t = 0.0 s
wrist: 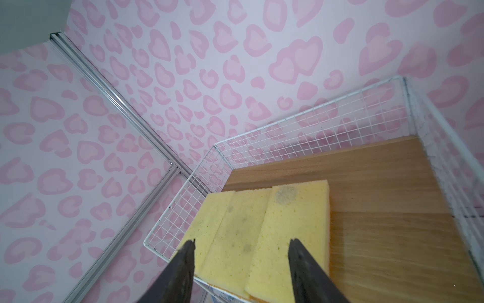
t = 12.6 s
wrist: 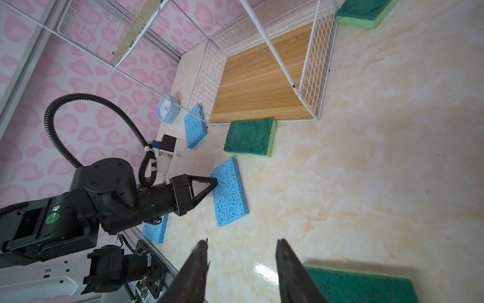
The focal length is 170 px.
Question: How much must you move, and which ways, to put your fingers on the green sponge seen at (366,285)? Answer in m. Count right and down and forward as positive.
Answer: +0.14, +0.11, +0.04

